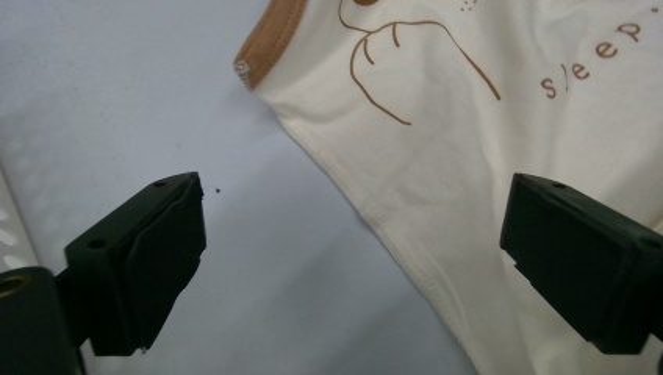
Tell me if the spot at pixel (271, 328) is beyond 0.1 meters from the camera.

yes

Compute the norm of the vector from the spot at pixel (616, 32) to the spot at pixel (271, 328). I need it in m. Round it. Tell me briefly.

About 0.19 meters.

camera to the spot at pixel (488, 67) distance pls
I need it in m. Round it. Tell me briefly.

Looks like 0.15 meters.

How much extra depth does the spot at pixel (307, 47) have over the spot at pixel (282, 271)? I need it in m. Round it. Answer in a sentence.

The gap is 0.04 meters.

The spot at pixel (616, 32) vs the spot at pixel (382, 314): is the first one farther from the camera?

yes

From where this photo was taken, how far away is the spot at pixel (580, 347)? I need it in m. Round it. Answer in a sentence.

The camera is 0.10 meters from the spot at pixel (580, 347).

